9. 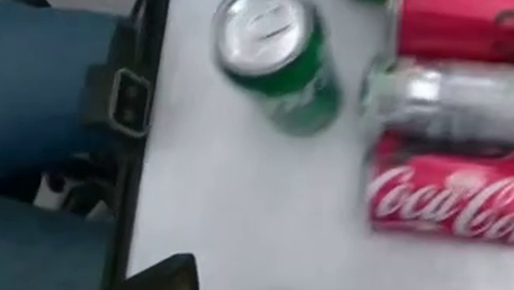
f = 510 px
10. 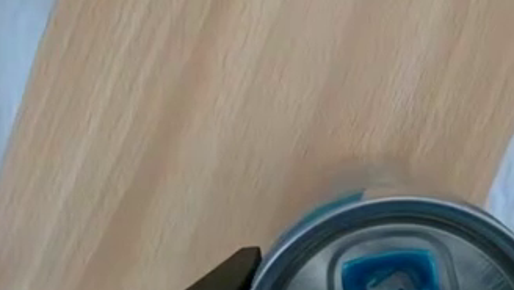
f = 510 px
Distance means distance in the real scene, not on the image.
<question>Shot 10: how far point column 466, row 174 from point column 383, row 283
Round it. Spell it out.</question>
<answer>fourteen centimetres</answer>
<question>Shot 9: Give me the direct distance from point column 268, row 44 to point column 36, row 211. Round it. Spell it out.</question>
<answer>thirty-four centimetres</answer>
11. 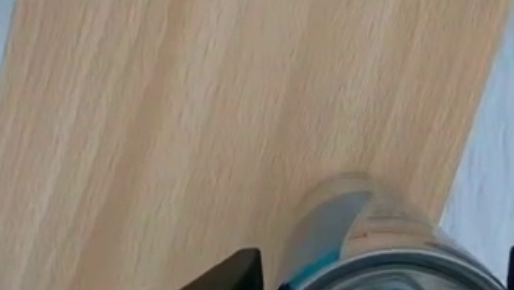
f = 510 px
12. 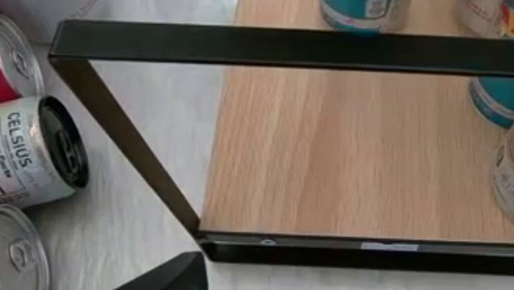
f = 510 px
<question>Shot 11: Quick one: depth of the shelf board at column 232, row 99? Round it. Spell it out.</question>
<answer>twenty-two centimetres</answer>
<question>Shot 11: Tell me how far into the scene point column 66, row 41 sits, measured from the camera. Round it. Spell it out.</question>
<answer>twenty-three centimetres</answer>
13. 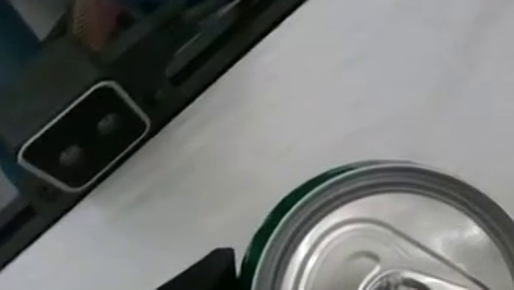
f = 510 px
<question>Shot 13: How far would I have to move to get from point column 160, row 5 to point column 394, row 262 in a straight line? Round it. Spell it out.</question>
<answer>sixteen centimetres</answer>
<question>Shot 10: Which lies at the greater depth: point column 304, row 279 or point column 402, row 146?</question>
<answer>point column 402, row 146</answer>
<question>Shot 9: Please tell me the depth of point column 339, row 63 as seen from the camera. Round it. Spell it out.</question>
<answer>forty centimetres</answer>
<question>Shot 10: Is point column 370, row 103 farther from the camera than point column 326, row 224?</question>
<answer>yes</answer>
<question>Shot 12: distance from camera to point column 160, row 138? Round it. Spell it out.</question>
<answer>thirty-three centimetres</answer>
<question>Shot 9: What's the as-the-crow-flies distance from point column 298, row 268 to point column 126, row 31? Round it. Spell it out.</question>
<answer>twenty-three centimetres</answer>
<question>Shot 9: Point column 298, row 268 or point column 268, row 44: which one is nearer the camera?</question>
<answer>point column 268, row 44</answer>
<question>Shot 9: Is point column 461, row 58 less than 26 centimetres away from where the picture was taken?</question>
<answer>no</answer>
